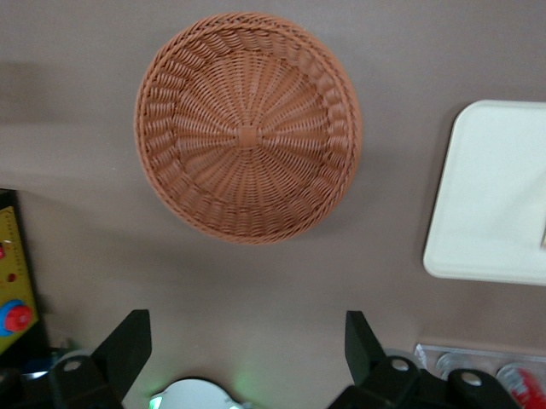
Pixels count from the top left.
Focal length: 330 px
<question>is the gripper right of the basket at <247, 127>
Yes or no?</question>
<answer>yes</answer>
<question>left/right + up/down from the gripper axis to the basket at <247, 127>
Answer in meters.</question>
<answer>left: 0.024 m, up: 0.115 m</answer>
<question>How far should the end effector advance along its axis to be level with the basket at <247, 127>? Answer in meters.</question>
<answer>0.320 m</answer>
